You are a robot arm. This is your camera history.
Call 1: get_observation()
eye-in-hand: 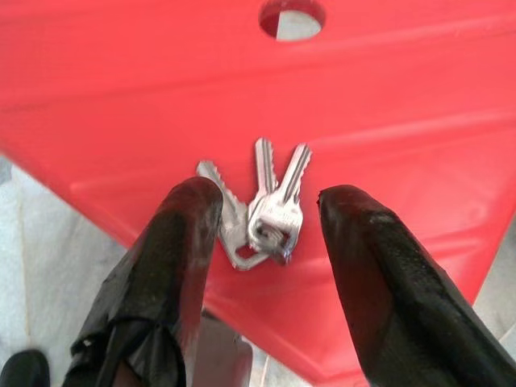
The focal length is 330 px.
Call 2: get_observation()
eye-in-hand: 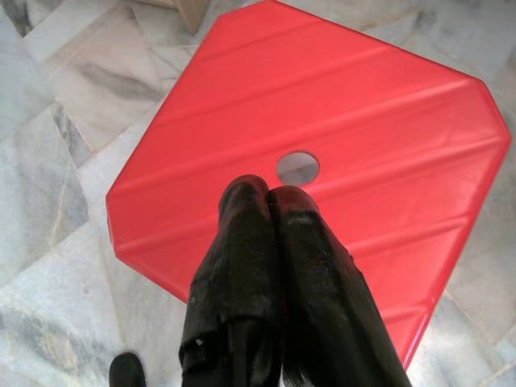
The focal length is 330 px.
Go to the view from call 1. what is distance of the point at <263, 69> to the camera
14.1 centimetres or so.
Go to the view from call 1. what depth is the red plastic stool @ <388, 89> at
Looks like 13.9 centimetres.
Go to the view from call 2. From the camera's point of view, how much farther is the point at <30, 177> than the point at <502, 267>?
19.0 centimetres behind.
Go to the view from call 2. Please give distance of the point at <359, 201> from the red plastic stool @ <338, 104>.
Around 8.1 centimetres.
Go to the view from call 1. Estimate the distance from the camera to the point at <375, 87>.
13.9 centimetres or so.
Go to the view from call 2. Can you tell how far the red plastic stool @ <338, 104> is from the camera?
Approximately 26.4 centimetres.
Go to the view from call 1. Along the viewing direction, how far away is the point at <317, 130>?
Looks like 13.3 centimetres.
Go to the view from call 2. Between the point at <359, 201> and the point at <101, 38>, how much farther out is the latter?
Depth difference is 62.8 centimetres.
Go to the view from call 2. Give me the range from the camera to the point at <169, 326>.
68.4 centimetres.
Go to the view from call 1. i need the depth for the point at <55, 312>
About 54.0 centimetres.
